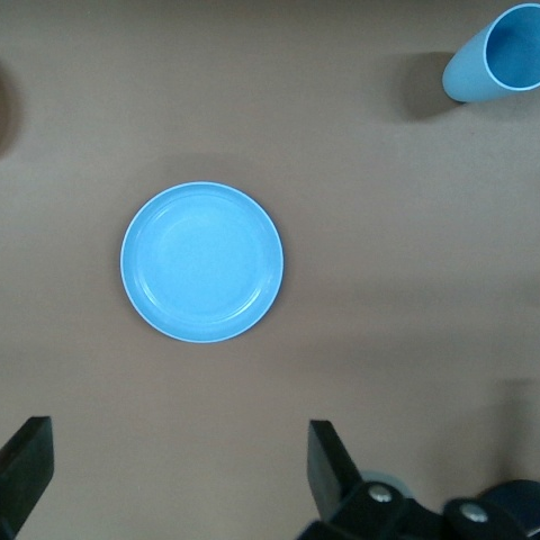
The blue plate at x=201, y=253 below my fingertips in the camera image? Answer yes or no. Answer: No.
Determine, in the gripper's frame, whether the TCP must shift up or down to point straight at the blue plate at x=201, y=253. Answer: Up.
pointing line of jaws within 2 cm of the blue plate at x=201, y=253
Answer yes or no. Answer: No.
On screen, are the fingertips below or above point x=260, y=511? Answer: Above.
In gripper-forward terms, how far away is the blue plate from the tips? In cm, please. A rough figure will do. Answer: Approximately 39 cm.
